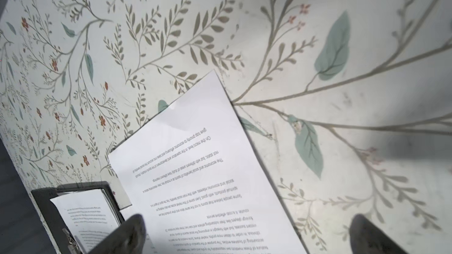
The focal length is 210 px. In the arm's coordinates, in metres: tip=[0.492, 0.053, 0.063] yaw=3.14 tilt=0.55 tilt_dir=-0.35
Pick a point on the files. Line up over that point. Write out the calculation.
Files: pixel (207, 184)
Spot straight below the gripper: (285, 169)
Gap right in the image: about -0.072 m
Gap up in the image: about -0.037 m
Image right, in the arm's axes = (cos(yaw), sin(yaw)) = (cos(3.14), sin(3.14)) = (-1.000, 0.002)
Image up, in the arm's axes = (-sin(yaw), cos(yaw)) = (-0.002, -1.000)
Move = gap right * image right + gap up * image up = -0.072 * (-1.000, 0.002) + (-0.037) * (-0.002, -1.000) = (0.072, 0.037) m
Goal = tip + move = (0.492, 0.053) + (0.072, 0.037) = (0.564, 0.090) m
Length of the move = sqrt(0.072^2 + 0.037^2) = 0.081 m
Lined up already (within 0.02 m)? 0.081 >= 0.02, so no
